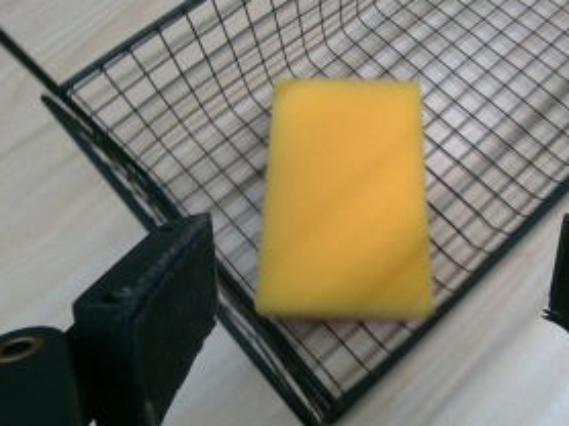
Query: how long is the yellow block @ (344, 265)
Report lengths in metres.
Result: 0.107
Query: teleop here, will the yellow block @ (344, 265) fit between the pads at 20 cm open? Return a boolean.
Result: True
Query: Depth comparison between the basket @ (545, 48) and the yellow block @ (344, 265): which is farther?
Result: basket
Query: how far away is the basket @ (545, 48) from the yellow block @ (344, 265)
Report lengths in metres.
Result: 0.173
